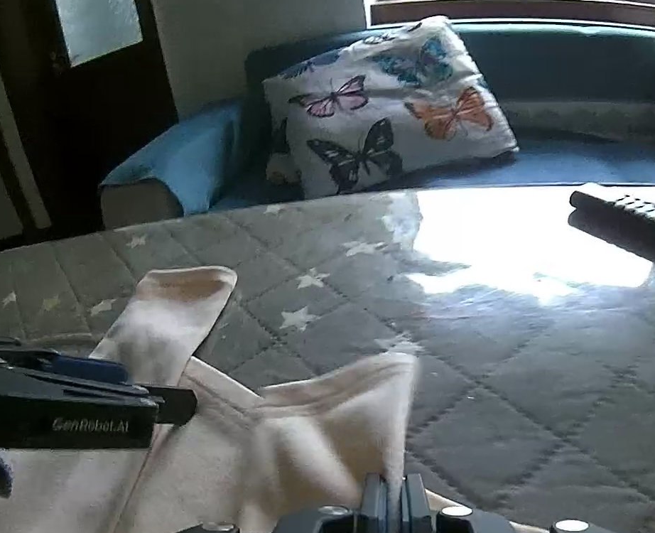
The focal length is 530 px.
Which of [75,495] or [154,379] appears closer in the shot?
[75,495]

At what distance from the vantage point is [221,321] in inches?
13.62

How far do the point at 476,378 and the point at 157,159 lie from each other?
119.2 centimetres

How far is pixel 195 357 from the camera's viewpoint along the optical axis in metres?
0.299

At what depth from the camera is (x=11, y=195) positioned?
2.231 metres

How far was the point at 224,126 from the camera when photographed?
154.5 centimetres

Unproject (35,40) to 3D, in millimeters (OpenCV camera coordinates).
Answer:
(-1391, -1119, 2071)

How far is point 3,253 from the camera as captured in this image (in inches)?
23.32

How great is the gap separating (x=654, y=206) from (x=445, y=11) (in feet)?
5.963

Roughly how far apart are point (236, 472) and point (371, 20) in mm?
1999

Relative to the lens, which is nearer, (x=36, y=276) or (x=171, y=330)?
(x=171, y=330)

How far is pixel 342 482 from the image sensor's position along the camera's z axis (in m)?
0.168

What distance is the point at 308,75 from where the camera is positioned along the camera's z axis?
147.1 centimetres

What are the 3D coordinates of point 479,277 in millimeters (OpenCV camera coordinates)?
(98, 6, 335)

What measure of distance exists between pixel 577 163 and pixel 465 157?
323 millimetres

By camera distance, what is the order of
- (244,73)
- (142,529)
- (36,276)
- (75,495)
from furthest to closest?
(244,73), (36,276), (75,495), (142,529)

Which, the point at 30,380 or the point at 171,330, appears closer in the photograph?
the point at 30,380

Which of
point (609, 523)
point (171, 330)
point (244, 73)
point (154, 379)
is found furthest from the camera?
point (244, 73)

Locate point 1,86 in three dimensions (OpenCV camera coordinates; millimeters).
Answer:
(-1484, -878, 1982)

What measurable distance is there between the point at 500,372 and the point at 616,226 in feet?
0.626

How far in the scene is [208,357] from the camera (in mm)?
315

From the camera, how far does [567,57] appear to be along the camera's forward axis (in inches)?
57.34

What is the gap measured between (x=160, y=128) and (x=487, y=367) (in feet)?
7.014
